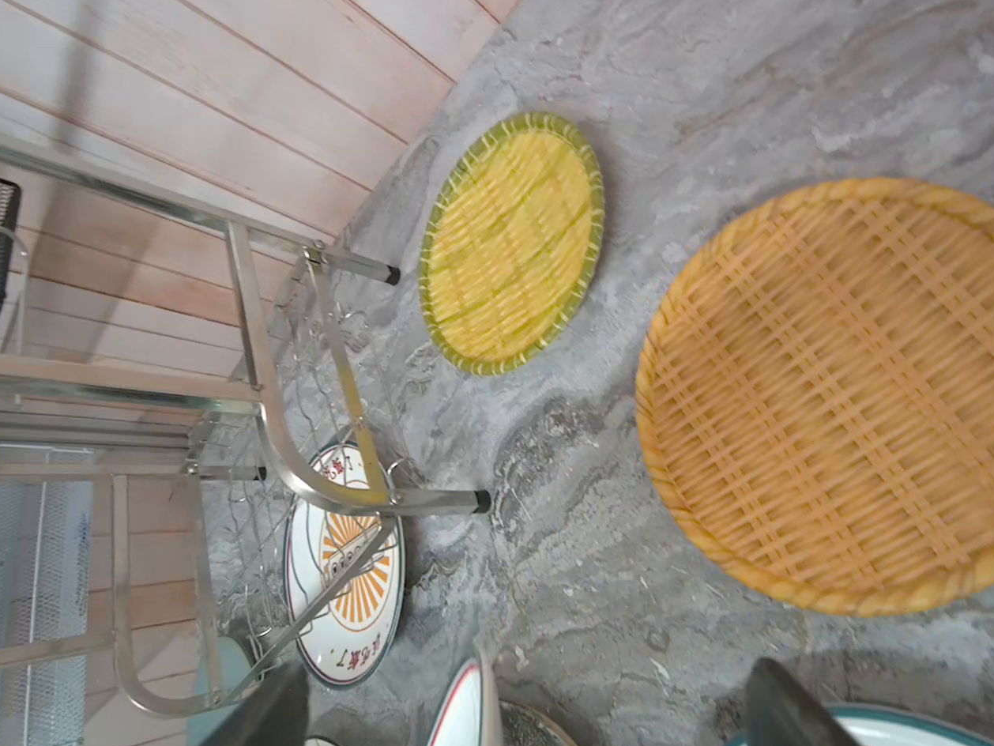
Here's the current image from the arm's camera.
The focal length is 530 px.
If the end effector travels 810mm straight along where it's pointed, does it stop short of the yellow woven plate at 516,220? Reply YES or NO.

NO

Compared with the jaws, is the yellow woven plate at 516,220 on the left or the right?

left

